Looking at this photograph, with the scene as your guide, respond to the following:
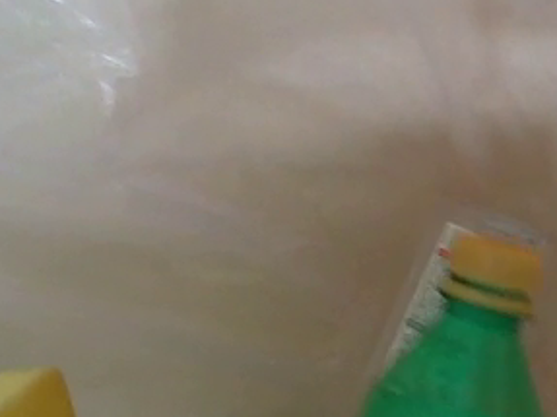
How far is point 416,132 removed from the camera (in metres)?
0.252

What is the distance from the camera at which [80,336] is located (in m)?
0.207

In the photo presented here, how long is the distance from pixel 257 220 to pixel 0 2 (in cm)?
10.8

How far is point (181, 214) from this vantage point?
0.711ft

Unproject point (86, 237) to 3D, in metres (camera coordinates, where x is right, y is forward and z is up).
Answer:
(-0.047, 0.199, -0.007)

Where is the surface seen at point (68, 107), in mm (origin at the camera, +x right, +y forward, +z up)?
(-46, 175, 23)

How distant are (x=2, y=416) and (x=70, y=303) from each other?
4.69 inches

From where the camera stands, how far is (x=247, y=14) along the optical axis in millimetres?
182

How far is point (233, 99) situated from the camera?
0.670ft

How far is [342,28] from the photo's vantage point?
0.199 meters

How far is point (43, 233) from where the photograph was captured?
190 millimetres

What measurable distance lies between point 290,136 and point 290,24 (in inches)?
1.76

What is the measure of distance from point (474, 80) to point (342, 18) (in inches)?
2.34

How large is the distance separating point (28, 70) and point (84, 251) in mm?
54

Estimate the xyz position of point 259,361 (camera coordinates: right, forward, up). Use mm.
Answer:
(-5, 260, -50)

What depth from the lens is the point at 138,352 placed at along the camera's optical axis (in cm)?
22.2

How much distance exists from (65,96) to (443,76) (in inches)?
4.49

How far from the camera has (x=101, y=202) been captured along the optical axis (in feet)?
0.648
